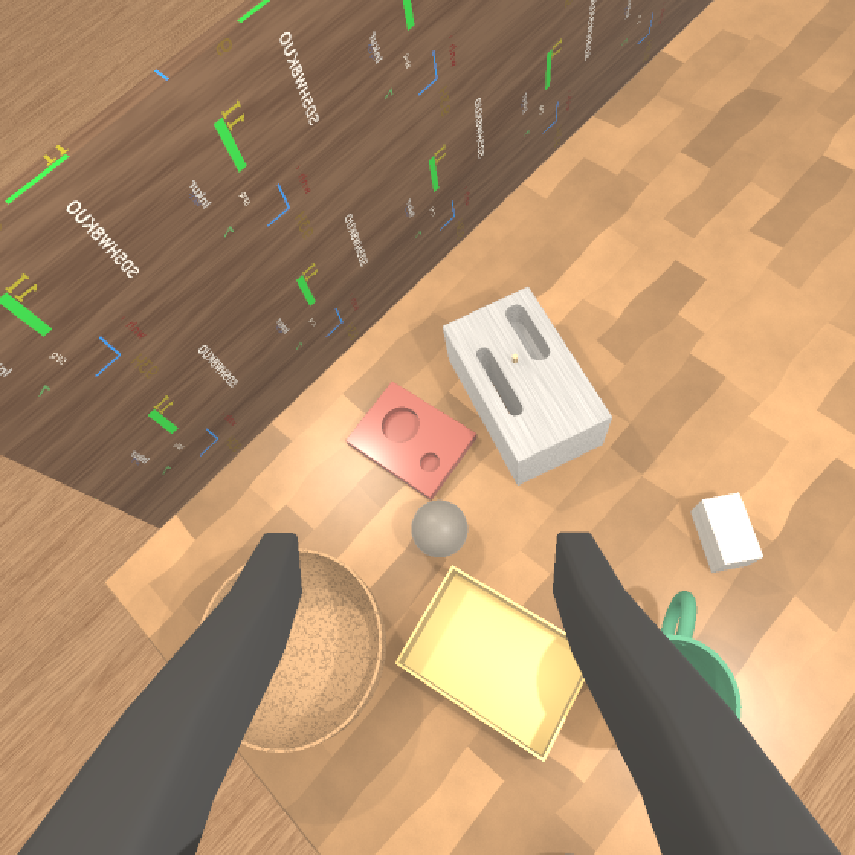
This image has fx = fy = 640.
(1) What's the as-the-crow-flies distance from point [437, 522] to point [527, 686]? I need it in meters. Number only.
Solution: 0.143
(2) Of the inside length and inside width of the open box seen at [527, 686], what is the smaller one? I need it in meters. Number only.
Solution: 0.082
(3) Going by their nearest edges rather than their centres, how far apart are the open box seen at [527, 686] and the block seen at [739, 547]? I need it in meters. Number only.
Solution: 0.115
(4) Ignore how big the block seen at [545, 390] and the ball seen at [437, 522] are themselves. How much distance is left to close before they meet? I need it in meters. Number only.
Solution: 0.055
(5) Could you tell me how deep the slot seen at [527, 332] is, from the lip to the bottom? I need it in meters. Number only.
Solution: 0.028
